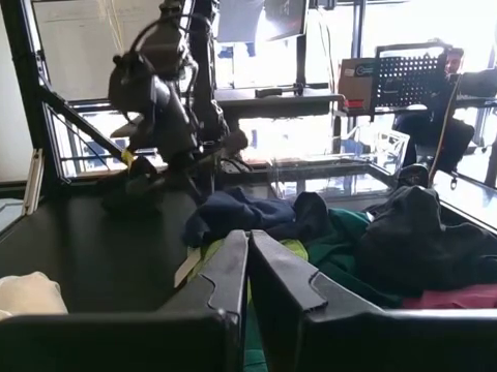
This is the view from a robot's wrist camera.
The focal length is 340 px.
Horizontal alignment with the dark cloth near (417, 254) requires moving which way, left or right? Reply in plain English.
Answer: Relative to my fingers, the dark cloth near (417, 254) is on my right.
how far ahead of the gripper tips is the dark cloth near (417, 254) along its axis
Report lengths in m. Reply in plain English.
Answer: In the pointing direction, the distance still to close between the jaws and the dark cloth near (417, 254) is 0.183 m.
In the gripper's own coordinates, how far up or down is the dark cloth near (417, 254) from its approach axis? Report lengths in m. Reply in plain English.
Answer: The gripper's vertical error to the dark cloth near (417, 254), expressed in its own frame, is 0.119 m down.
